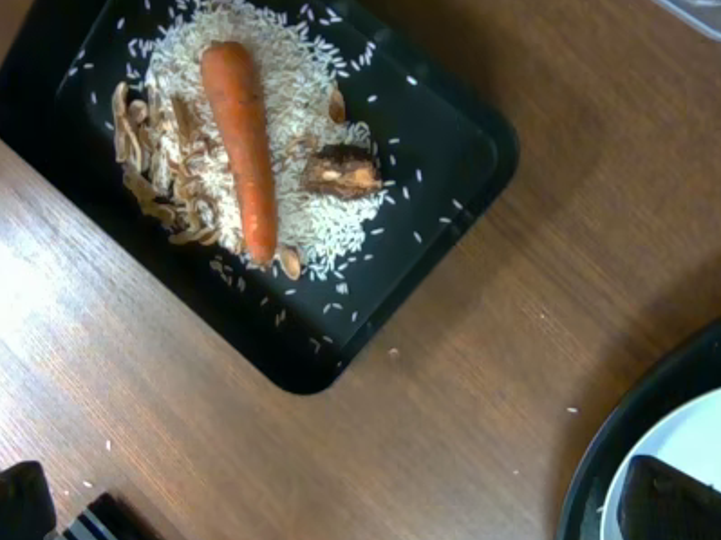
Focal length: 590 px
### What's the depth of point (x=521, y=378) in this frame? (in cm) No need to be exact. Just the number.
34

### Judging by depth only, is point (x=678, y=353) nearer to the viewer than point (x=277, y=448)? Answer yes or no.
yes

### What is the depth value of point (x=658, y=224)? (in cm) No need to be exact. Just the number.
31

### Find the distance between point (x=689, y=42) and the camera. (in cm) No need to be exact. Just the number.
30

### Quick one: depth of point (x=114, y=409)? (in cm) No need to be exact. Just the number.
40

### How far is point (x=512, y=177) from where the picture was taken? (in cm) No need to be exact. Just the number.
32

